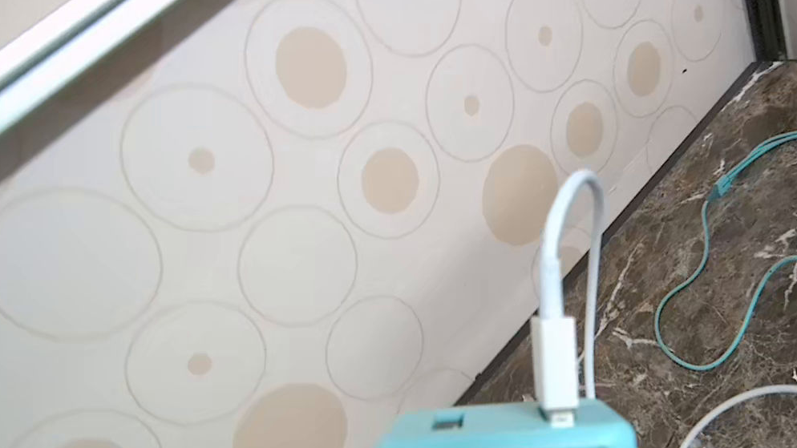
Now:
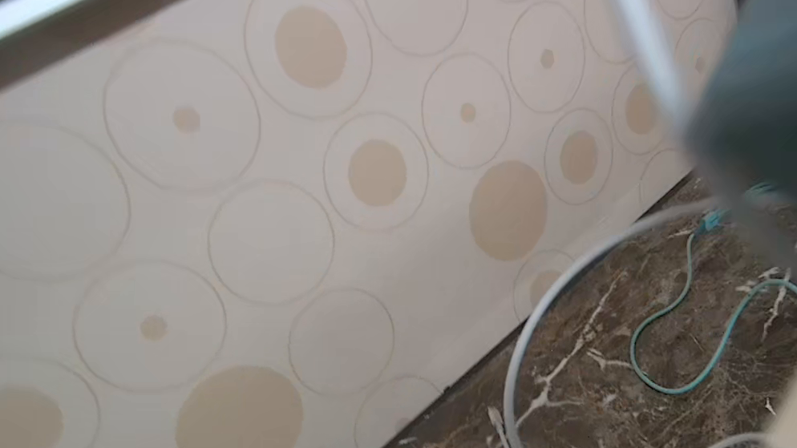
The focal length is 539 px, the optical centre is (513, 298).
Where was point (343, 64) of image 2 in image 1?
[345, 78]
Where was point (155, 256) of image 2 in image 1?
[192, 297]
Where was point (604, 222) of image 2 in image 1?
[614, 191]
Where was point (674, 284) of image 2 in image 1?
[692, 254]
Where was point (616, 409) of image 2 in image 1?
[647, 388]
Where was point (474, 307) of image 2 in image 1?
[496, 294]
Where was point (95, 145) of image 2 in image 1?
[120, 201]
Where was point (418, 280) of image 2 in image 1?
[441, 277]
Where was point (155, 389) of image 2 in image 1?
[209, 420]
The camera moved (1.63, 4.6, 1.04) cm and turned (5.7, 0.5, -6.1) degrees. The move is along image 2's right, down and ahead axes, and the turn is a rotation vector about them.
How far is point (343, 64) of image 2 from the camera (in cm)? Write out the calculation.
In image 1: (345, 78)
Lens distortion: small, but non-square pixels can throw off triangulation
Depth by eye ≈ 46.9 cm
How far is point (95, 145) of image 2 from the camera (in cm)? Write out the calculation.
In image 1: (120, 201)
Lens distortion: small, but non-square pixels can throw off triangulation
Depth by eye ≈ 38.8 cm
